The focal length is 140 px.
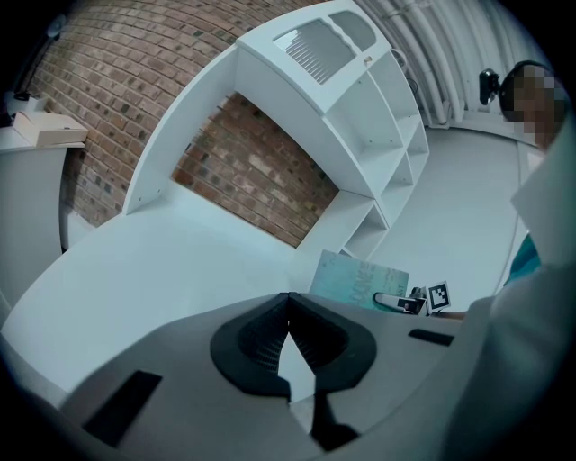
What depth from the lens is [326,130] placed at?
341mm

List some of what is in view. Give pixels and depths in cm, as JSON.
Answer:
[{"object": "book", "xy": [359, 282], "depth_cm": 31.0}]

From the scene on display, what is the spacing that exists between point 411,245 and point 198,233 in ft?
4.19

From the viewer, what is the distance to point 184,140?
13.23 inches

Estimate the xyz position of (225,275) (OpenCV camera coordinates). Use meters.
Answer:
(-0.221, 0.170, 0.458)

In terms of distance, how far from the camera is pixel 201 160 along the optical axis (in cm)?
48.2

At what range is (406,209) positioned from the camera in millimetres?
872

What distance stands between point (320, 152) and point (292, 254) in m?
0.53

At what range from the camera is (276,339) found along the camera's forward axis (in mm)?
88

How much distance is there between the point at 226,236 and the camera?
57.9 cm

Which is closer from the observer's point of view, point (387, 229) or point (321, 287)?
point (321, 287)

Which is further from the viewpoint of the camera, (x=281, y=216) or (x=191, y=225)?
(x=281, y=216)

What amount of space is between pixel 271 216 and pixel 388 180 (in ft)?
1.94

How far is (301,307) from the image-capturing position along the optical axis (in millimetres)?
88

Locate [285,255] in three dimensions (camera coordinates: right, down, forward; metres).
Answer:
(-0.002, 0.141, 0.737)

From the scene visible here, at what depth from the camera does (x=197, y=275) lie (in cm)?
37.9

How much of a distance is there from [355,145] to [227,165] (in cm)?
67.4
